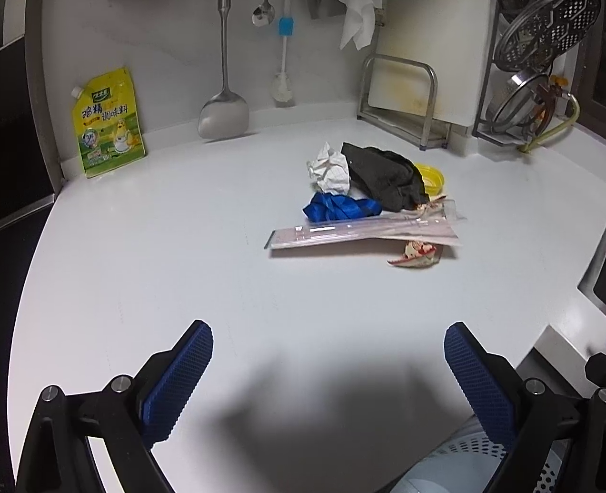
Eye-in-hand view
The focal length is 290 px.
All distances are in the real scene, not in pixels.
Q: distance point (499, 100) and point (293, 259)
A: 49.0 cm
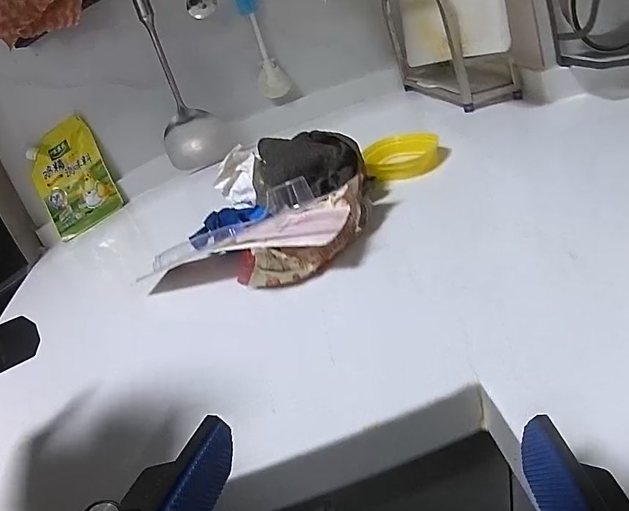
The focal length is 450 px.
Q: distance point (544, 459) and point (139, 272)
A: 39.9 cm
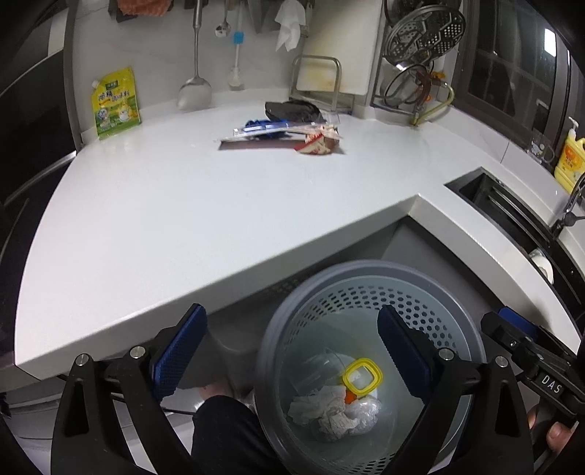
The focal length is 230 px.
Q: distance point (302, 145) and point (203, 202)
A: 15.9 cm
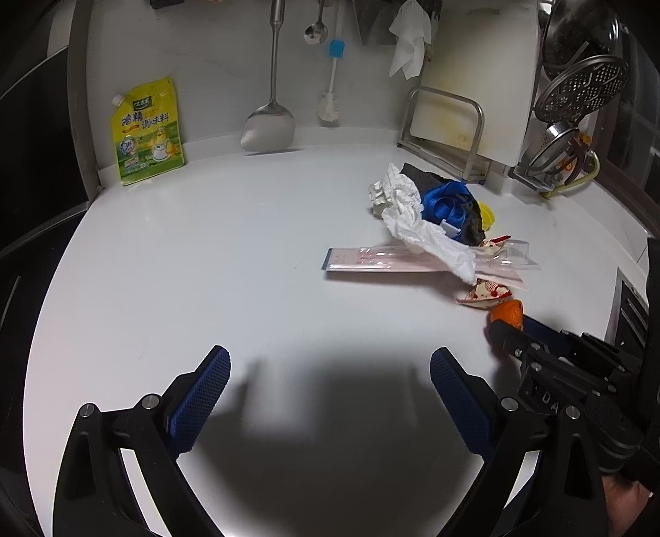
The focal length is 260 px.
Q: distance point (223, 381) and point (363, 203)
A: 26.6 cm
